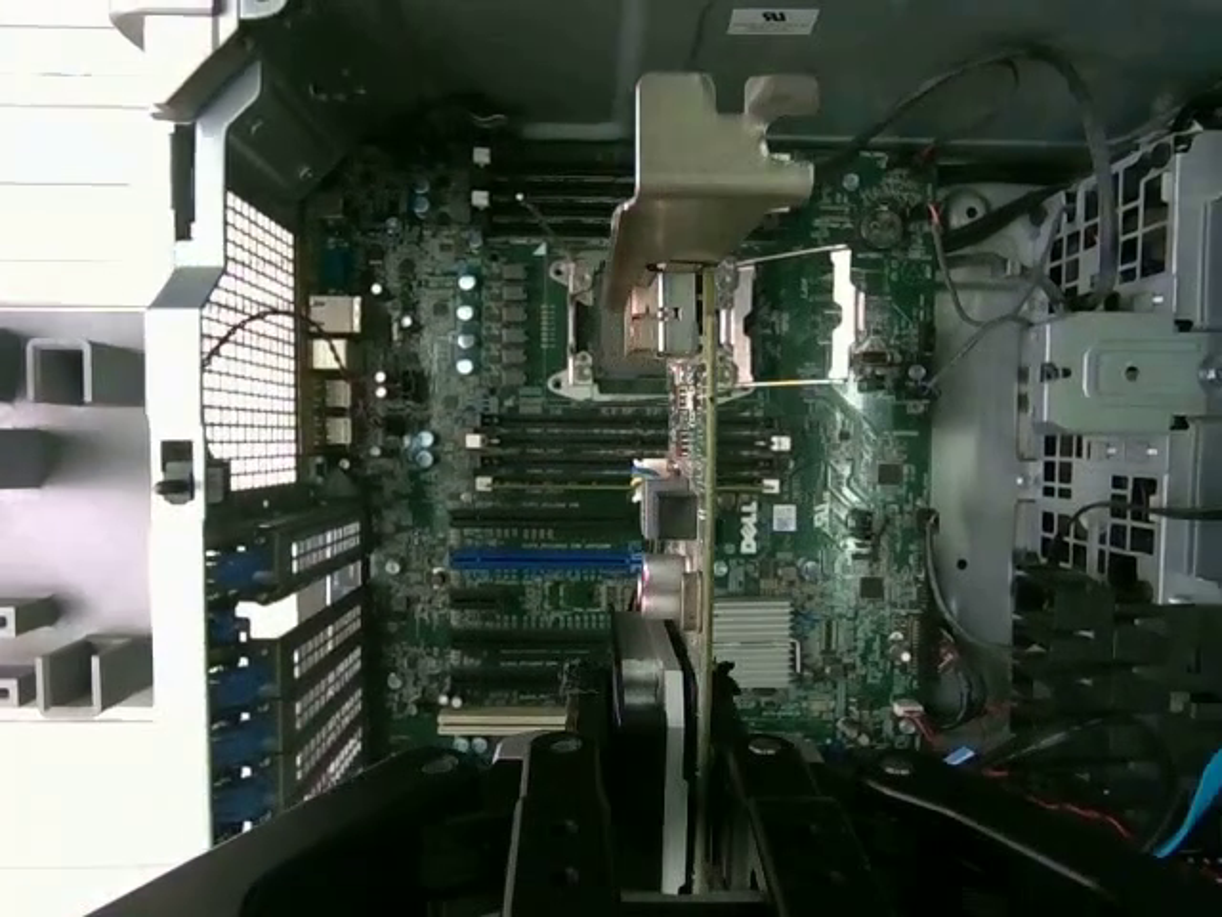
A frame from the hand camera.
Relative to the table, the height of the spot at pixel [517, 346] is 1.7 cm.
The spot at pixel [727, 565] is 1.5 cm above the table.
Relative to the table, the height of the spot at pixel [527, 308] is 1.7 cm.
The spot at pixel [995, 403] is 0.0 cm above the table.
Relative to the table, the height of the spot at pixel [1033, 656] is 7.1 cm.
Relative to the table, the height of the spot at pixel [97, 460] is 0.0 cm.
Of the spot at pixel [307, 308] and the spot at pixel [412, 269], the spot at pixel [412, 269] is lower.
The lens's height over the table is 39.3 cm.
